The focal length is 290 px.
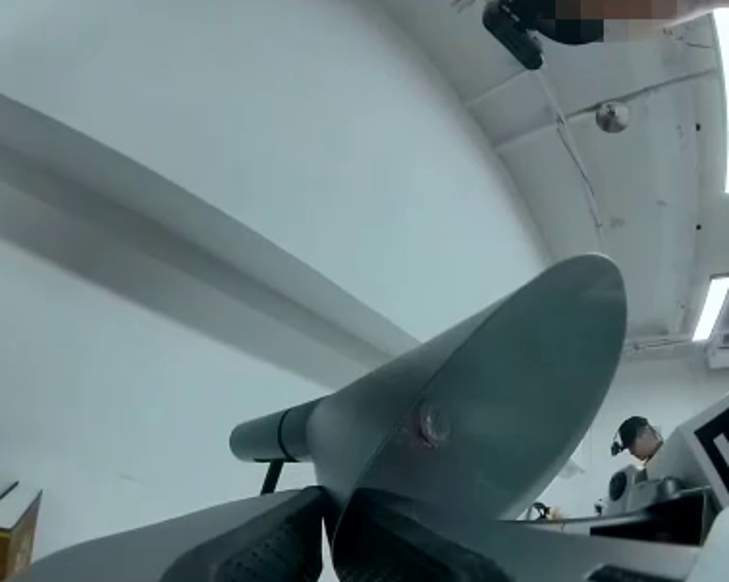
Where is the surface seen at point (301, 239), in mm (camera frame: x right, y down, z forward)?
(-110, -93, 517)

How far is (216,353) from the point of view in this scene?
50.2 cm

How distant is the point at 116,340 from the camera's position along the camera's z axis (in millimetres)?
379

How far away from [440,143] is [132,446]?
4.405 ft

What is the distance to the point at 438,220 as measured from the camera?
3.057 ft

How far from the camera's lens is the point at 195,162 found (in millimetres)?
404

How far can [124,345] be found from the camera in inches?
15.20

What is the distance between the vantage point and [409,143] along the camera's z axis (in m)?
0.933

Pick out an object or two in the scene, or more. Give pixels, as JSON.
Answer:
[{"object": "book", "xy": [0, 538]}]

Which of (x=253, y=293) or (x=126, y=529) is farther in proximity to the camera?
(x=253, y=293)

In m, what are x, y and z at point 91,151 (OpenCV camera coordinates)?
(-0.391, -0.232, 0.316)

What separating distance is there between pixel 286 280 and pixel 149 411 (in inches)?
14.14

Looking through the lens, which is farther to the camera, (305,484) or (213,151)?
(305,484)

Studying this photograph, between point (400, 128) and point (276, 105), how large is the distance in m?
0.479

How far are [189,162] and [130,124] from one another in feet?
0.370

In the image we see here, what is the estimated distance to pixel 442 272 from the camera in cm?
86.5

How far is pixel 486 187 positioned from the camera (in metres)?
1.446
